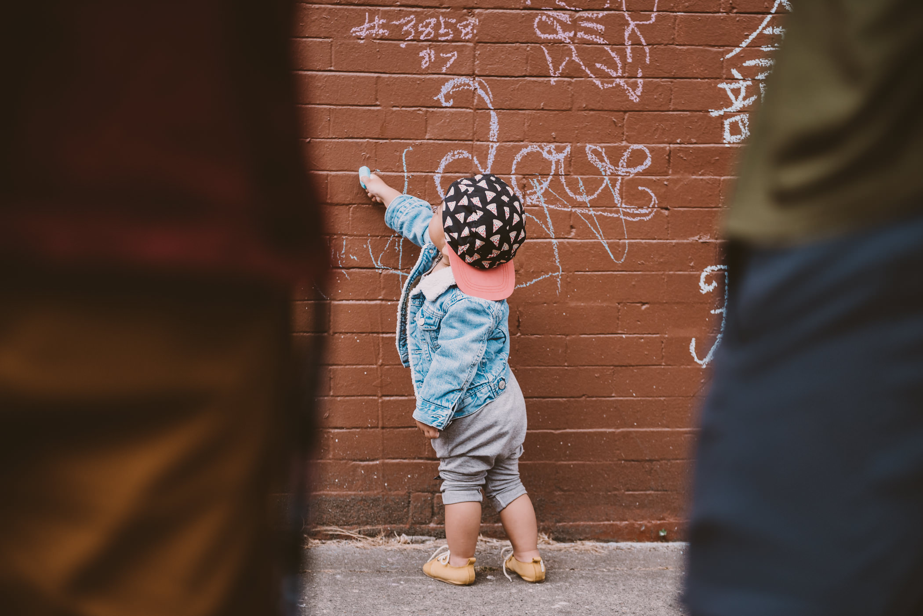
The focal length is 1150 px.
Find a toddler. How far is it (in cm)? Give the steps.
Position in the image: (467, 360)
Edge pixels: (448, 187), (471, 582)
Size in the image = sqrt((471 - 448)^2 + (582 - 187)^2) = 396 px
Physical size: about 77.1 cm
Distance = focal length * physical size / size in the image = 1150 * 77.1 / 396 = 223.9 cm
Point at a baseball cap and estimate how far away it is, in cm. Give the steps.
Position in the image: (483, 234)
Edge pixels: (479, 174), (488, 299)
Size in the image = sqrt((488 - 479)^2 + (299 - 174)^2) = 125 px
Physical size: about 24.1 cm
Distance = focal length * physical size / size in the image = 1150 * 24.1 / 125 = 221.7 cm
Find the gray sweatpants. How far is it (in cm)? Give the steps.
Position in the image: (484, 452)
Edge pixels: (462, 501), (515, 378)
Size in the image = sqrt((515 - 462)^2 + (501 - 378)^2) = 134 px
Physical size: about 26.4 cm
Distance = focal length * physical size / size in the image = 1150 * 26.4 / 134 = 226.6 cm
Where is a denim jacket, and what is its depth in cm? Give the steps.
Position in the image: (446, 329)
Edge pixels: (405, 194), (470, 412)
Size in the image = sqrt((470 - 405)^2 + (412 - 194)^2) = 227 px
Physical size: about 44.1 cm
Distance = focal length * physical size / size in the image = 1150 * 44.1 / 227 = 223.4 cm
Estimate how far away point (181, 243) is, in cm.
114.5
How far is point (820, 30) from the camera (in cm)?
116.3
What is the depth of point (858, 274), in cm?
113.5
